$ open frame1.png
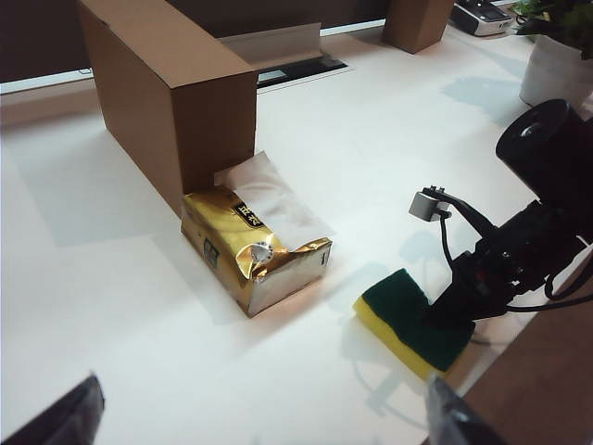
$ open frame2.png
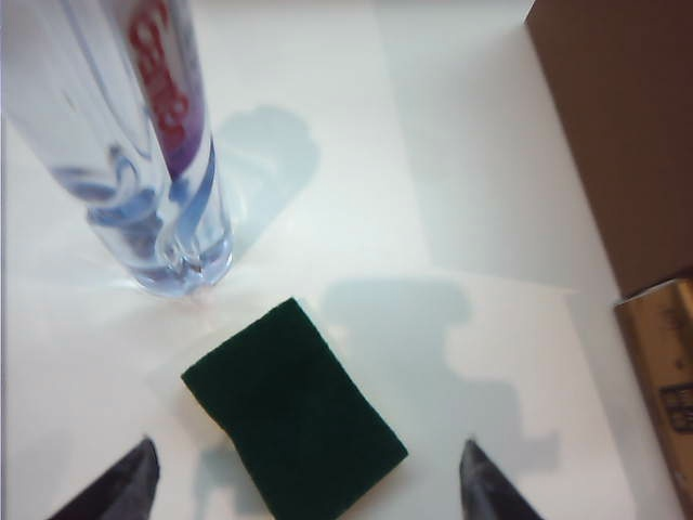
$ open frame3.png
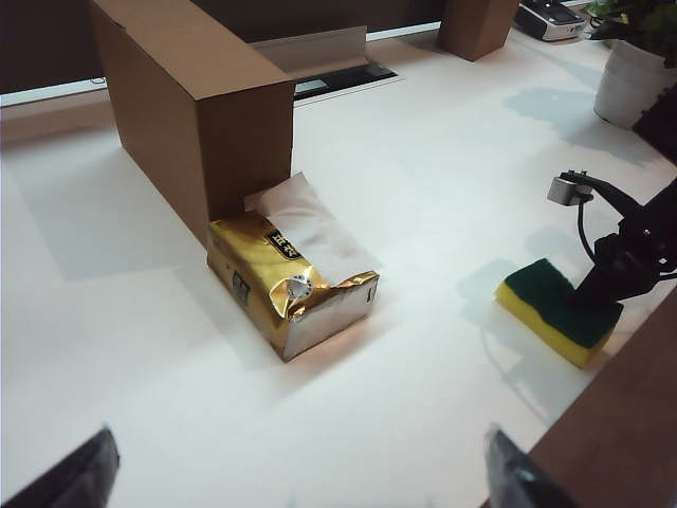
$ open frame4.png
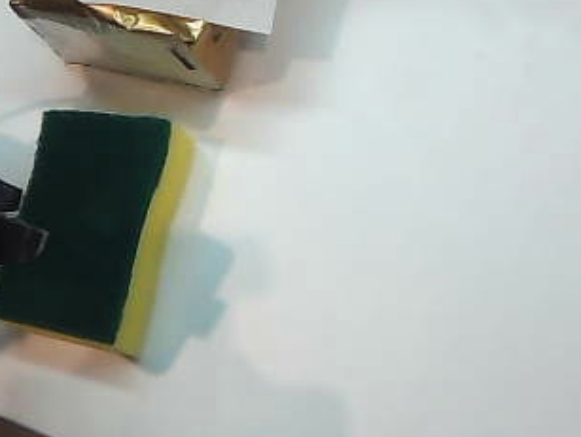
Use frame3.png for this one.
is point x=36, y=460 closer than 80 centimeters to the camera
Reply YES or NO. YES.
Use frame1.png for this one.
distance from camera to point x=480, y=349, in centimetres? 42.2 centimeters from the camera.
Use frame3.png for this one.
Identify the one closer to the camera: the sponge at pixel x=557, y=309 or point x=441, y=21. The sponge at pixel x=557, y=309 is in front.
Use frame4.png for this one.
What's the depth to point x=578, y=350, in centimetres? 32.4 centimeters from the camera.
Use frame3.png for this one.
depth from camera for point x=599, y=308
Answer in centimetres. I'd say 46.4 centimeters.
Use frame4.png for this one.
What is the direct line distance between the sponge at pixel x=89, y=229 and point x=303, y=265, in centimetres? Roughly 9.6 centimeters in a straight line.
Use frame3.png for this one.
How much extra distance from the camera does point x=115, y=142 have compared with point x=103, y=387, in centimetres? Approximately 23.5 centimeters.
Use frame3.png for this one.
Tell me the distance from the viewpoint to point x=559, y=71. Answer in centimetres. Estimated at 103.8 centimeters.
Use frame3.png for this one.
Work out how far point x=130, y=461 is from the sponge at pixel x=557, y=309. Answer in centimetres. Estimated: 38.7 centimeters.
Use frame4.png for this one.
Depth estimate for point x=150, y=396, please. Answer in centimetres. Point x=150, y=396 sits about 37.2 centimeters away.
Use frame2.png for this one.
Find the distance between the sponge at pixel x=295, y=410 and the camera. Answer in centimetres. It's roughly 24.7 centimeters from the lens.
